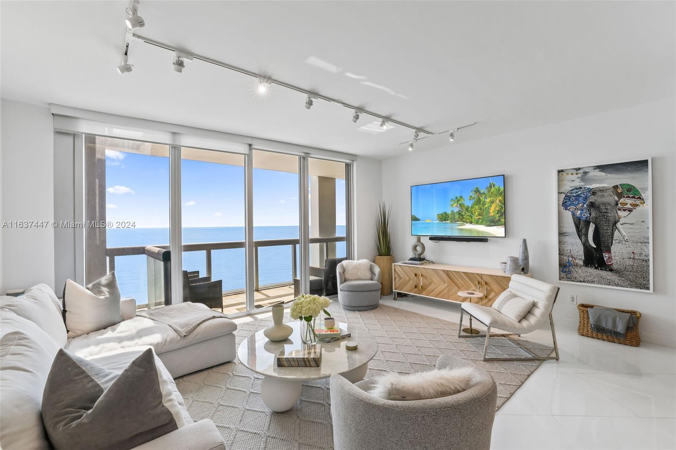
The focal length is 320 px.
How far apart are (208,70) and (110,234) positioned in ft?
7.46

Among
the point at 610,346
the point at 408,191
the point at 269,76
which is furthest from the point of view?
the point at 408,191

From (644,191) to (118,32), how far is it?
489 centimetres

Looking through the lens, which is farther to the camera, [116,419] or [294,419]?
[294,419]

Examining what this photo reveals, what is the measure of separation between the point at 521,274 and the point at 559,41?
2.74m

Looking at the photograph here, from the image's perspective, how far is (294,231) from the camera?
5.10 meters

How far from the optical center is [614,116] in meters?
3.54

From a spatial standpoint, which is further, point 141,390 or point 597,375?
point 597,375

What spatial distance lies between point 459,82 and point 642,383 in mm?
2866

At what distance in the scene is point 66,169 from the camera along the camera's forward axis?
3.25 metres

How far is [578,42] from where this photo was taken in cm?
215

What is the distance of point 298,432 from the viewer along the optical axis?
79.0 inches

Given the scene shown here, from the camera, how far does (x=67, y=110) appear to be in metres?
3.17

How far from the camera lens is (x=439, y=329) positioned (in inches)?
152

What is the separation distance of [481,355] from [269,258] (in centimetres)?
309

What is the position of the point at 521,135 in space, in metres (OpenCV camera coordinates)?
(2.50, -1.22, 4.29)

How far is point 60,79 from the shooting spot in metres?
2.59

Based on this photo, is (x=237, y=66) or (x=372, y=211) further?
(x=372, y=211)

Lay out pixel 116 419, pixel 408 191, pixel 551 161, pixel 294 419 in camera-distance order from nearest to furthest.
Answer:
pixel 116 419
pixel 294 419
pixel 551 161
pixel 408 191

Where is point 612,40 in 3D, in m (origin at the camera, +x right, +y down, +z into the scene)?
(1.86, -1.25, 2.14)

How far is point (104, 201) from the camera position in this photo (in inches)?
137

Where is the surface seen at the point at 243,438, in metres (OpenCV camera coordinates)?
(-0.58, 1.33, 1.96)

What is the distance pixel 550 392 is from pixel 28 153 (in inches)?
199
